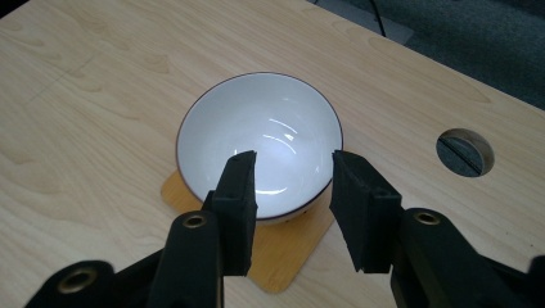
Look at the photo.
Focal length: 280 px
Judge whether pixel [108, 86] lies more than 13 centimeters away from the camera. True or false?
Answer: True
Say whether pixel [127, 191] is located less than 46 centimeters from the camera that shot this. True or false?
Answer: True
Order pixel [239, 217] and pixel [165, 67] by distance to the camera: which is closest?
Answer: pixel [239, 217]
